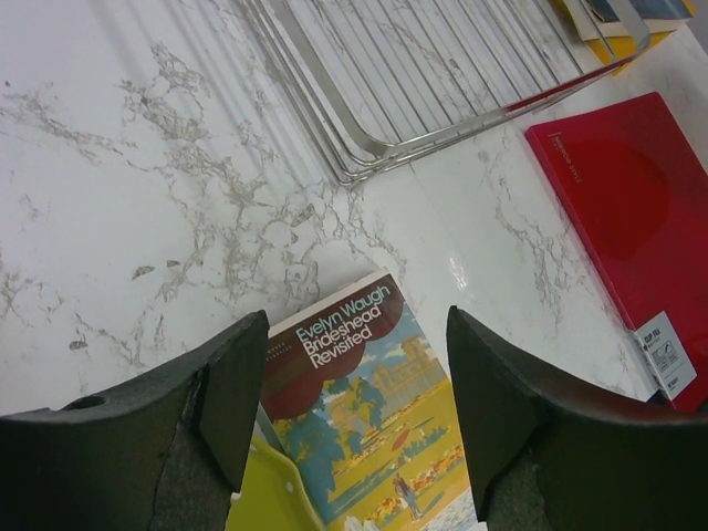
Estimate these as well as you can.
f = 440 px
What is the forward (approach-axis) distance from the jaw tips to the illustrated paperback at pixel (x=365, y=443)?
Looks like 1.6 cm.
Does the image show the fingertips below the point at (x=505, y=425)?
No.
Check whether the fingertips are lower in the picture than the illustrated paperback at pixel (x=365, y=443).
No.
